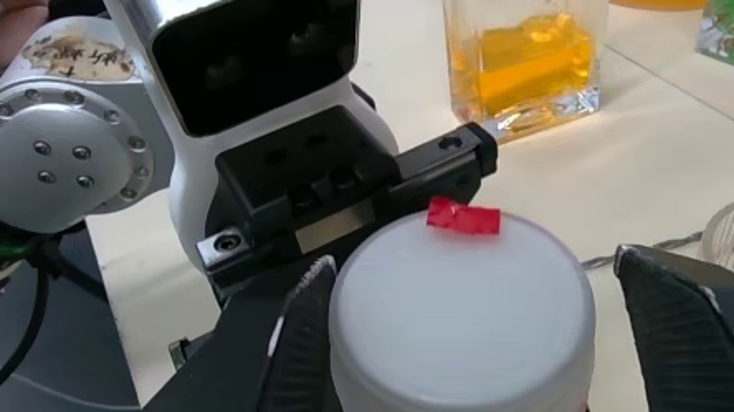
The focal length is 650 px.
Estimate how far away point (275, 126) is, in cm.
14.7
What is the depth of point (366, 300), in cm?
10.1
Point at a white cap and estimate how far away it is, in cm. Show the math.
Position in the image: (465, 335)
Endpoints: (333, 354), (592, 354)
Span in the image = 592 - 333 = 259 px
Real span ~ 3.9 cm
Distance = focal length * real span / span in the image = 650 * 3.9 / 259 = 9.8 cm
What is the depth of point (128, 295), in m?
0.362
